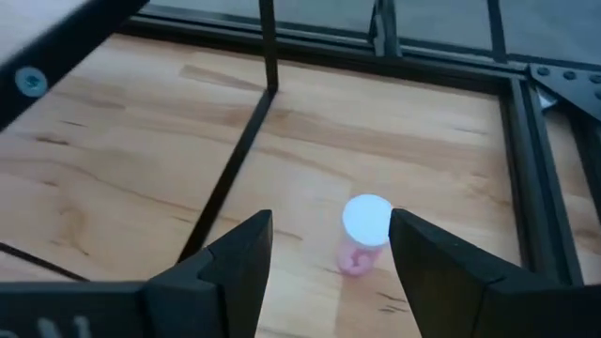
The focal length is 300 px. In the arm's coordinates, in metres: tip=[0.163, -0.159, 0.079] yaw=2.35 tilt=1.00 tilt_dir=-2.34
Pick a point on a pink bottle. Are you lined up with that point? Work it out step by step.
Pink bottle: at (362, 235)
Spot straight below the gripper: (327, 290)
Gap right in the picture ≈ 0.015 m
Gap up in the picture ≈ 0.010 m
Picture right, in the arm's axes = (cos(yaw), sin(yaw)) = (cos(2.35), sin(2.35)) = (-0.703, 0.711)
Picture up, in the arm's axes = (-sin(yaw), cos(yaw)) = (-0.711, -0.703)
Move = gap right × picture right + gap up × picture up = 0.015 × (-0.703, 0.711) + 0.010 × (-0.711, -0.703) = (-0.018, 0.004) m
Target = tip + move = (0.163, -0.159) + (-0.018, 0.004) = (0.145, -0.155) m
Distance to move = √((-0.018)² + 0.004²) = 0.018 m
Lined up (within 0.02 m)? 0.018 < 0.02, so yes
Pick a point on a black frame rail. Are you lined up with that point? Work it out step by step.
Black frame rail: at (526, 178)
Spot straight below the gripper: (327, 290)
Gap right in the picture ≈ 0.141 m
Gap up in the picture ≈ 0.070 m
Picture right, in the arm's axes = (cos(yaw), sin(yaw)) = (cos(2.35), sin(2.35)) = (-0.703, 0.711)
Picture up, in the arm's axes = (-sin(yaw), cos(yaw)) = (-0.711, -0.703)
Move = gap right × picture right + gap up × picture up = 0.141 × (-0.703, 0.711) + 0.070 × (-0.711, -0.703) = (-0.149, 0.051) m
Target = tip + move = (0.163, -0.159) + (-0.149, 0.051) = (0.014, -0.108) m
Distance to move = √((-0.149)² + 0.051²) = 0.157 m
Lined up (within 0.02 m)? 0.157 ≥ 0.02, so no
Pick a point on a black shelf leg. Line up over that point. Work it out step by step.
Black shelf leg: at (230, 174)
Spot straight below the gripper: (327, 290)
Gap right in the picture ≈ -0.069 m
Gap up in the picture ≈ 0.084 m
Picture right, in the arm's axes = (cos(yaw), sin(yaw)) = (cos(2.35), sin(2.35)) = (-0.703, 0.711)
Picture up, in the arm's axes = (-sin(yaw), cos(yaw)) = (-0.711, -0.703)
Move = gap right × picture right + gap up × picture up = -0.069 × (-0.703, 0.711) + 0.084 × (-0.711, -0.703) = (-0.011, -0.108) m
Target = tip + move = (0.163, -0.159) + (-0.011, -0.108) = (0.152, -0.267) m
Distance to move = √((-0.011)² + (-0.108)²) = 0.109 m
Lined up before the move (within 0.02 m)? 0.109 ≥ 0.02, so no
